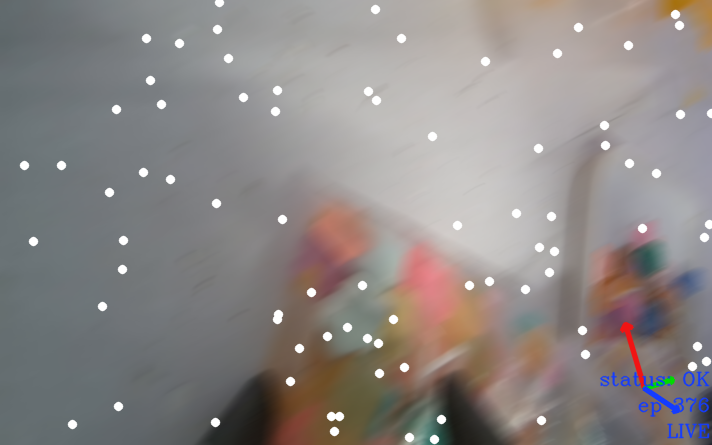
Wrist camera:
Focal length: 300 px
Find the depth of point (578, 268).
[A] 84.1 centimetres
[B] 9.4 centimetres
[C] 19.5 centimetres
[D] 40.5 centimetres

[C] 19.5 centimetres

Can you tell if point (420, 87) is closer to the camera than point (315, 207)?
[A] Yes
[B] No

[B] No

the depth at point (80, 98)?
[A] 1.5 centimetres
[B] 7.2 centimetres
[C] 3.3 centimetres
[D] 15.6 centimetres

[B] 7.2 centimetres

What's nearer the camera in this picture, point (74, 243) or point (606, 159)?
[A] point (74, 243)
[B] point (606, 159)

[A] point (74, 243)

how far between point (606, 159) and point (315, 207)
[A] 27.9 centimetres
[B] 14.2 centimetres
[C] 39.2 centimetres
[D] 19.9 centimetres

[D] 19.9 centimetres

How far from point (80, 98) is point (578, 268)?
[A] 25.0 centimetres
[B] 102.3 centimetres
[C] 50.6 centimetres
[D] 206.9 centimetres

[A] 25.0 centimetres

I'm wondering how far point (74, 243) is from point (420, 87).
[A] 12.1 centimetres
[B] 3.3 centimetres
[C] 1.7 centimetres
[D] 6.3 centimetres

[A] 12.1 centimetres

